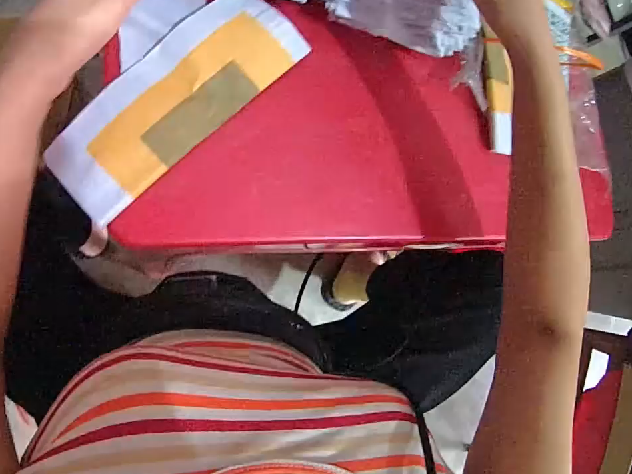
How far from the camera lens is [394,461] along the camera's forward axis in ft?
0.674

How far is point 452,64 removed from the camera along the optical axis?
40.4 centimetres

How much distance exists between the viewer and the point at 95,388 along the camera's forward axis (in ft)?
0.582

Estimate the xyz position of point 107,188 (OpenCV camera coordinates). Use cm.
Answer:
(-15.9, -4.1, 28.9)

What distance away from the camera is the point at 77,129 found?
11.31 inches

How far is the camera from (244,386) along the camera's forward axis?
208mm

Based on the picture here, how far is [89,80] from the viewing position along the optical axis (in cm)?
40.6

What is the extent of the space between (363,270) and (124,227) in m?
0.553

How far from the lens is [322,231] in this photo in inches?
14.05

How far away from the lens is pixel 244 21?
0.322 meters

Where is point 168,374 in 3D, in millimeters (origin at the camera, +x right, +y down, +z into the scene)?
(-75, 71, 194)

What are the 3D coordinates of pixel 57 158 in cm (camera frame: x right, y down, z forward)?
(-20.6, -7.0, 28.3)

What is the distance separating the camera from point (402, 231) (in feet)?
1.244
